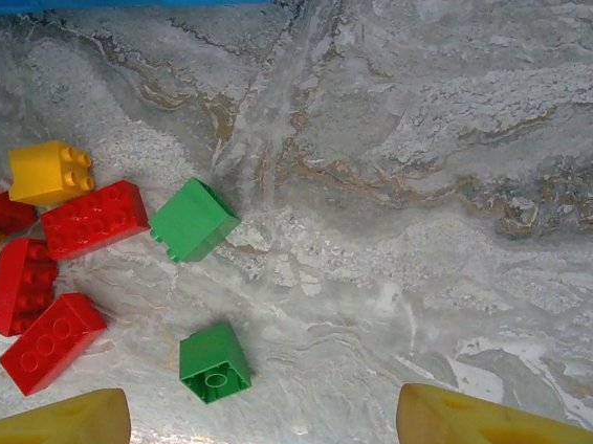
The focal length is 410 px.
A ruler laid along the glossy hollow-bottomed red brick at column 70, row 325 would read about 7 centimetres.
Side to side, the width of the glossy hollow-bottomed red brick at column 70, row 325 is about 3 centimetres.
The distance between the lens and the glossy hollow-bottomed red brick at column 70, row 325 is 26 centimetres.
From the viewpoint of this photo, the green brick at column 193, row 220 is 23 centimetres away.
